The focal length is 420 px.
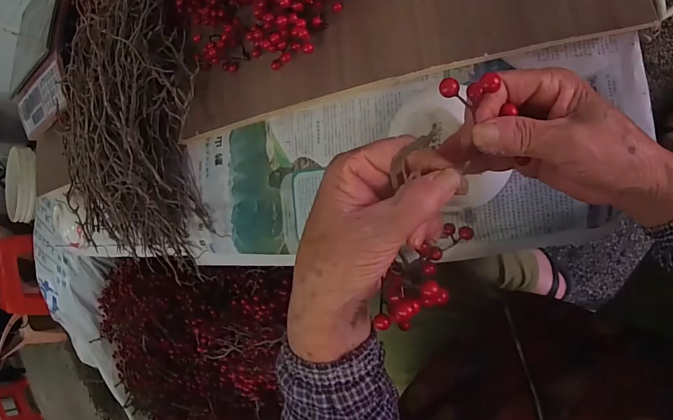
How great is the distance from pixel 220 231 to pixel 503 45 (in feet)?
1.25

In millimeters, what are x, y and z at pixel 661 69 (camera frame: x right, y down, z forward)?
(638, -273, 616)

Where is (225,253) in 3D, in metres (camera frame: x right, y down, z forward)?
(-0.140, 0.056, 0.511)

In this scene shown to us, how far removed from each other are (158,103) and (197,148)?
7.8cm

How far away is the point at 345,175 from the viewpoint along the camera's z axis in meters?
0.23

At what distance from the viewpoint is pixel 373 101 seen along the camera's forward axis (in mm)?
399

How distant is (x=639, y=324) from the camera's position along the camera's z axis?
321 millimetres

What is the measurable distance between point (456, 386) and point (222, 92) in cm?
40.9

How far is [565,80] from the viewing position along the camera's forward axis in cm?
20.4

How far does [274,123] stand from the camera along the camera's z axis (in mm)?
462

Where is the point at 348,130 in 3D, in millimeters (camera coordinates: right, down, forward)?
(11, -78, 413)

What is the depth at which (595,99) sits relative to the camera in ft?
0.64

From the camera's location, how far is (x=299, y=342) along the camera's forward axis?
0.27 m

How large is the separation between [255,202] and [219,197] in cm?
6.1

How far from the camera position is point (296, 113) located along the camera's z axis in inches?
17.47

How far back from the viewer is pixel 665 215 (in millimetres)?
204

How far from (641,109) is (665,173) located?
0.392ft
